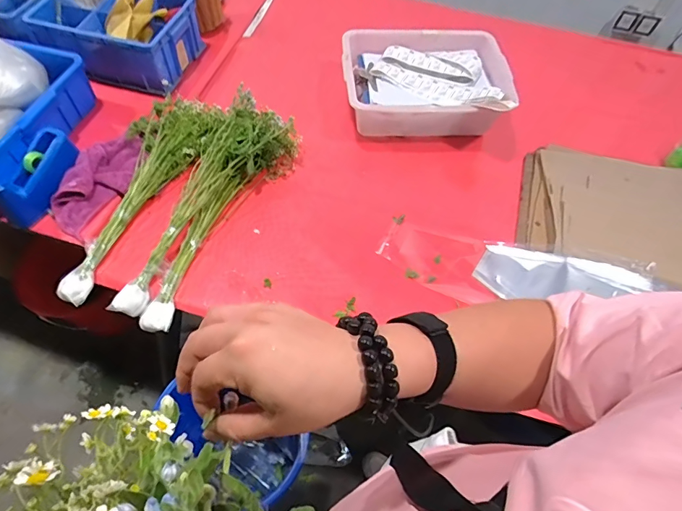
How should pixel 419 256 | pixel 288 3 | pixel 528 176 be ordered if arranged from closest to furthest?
1. pixel 419 256
2. pixel 528 176
3. pixel 288 3

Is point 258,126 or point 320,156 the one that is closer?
point 258,126

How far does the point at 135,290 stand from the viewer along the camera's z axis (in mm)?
781

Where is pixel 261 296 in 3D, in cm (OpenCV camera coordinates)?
(-16.1, 8.3, 82.7)

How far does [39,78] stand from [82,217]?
413mm

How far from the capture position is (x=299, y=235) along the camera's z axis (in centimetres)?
93.1

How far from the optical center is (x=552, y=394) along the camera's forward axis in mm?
343

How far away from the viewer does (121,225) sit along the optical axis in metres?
0.87

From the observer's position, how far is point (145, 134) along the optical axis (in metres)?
0.97

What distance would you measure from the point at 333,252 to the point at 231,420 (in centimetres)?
64.4

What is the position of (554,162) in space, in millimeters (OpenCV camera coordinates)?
(501, -217, 1019)

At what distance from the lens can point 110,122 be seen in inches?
43.44

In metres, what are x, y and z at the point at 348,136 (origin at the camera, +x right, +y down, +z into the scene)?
(0.017, -0.312, 1.111)

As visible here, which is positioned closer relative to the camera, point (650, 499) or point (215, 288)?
point (650, 499)

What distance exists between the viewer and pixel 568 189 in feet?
3.21

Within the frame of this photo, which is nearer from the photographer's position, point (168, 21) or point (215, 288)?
point (215, 288)

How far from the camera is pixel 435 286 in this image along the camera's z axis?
871 millimetres

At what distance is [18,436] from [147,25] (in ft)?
4.53

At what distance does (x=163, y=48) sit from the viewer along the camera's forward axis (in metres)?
1.04

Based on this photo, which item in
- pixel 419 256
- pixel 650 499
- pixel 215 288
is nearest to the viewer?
pixel 650 499

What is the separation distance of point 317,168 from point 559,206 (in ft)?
1.85

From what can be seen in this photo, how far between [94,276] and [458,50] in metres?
1.03

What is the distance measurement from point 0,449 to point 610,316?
1781mm
